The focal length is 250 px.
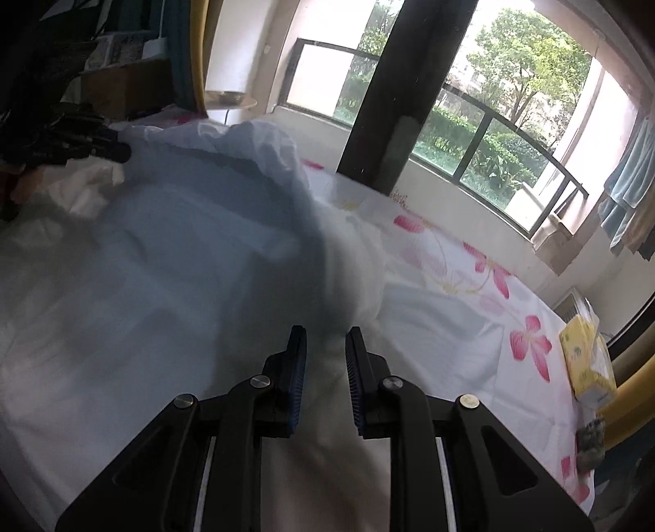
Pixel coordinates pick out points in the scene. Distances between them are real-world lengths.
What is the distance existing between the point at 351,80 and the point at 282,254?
1.834 metres

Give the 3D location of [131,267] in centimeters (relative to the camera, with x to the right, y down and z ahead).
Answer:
(-13.8, -0.3, 14.0)

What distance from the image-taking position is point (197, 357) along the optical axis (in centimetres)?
11.9

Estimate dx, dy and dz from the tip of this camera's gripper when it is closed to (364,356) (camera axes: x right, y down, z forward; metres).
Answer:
(0.014, -0.003, -0.033)

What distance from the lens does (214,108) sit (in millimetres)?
772

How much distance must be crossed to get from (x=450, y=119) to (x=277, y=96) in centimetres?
128.6

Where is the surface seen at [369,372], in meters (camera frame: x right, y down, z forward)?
(0.016, 0.036, 0.086)

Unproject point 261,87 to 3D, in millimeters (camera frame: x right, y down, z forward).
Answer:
(-483, -1376, 1466)

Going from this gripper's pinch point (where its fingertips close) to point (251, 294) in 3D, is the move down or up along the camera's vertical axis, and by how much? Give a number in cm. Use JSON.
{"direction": "up", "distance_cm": 2.2}

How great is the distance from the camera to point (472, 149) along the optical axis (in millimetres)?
1322

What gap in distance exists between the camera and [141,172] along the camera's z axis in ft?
0.599

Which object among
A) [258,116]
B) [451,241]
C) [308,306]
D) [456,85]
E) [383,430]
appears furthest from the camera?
[258,116]

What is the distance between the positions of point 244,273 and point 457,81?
69.65 inches

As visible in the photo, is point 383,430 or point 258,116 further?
point 258,116

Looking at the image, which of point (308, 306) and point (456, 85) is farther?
point (456, 85)

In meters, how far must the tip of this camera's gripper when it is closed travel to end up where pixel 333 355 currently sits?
0.014

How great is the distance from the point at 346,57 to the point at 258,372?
1.964m

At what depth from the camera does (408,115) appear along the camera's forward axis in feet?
1.007

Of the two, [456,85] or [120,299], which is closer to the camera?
[120,299]

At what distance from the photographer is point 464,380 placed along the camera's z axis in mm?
157

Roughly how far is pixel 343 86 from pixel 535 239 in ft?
5.779

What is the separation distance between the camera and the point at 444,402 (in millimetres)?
71

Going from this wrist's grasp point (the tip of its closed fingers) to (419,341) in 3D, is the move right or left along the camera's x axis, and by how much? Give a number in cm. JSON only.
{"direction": "right", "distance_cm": 6.9}

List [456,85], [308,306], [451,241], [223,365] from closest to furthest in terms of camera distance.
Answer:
[223,365] < [308,306] < [451,241] < [456,85]

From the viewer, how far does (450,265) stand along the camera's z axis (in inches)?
10.52

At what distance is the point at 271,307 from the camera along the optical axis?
5.92 inches

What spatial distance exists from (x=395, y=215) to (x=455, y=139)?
1523mm
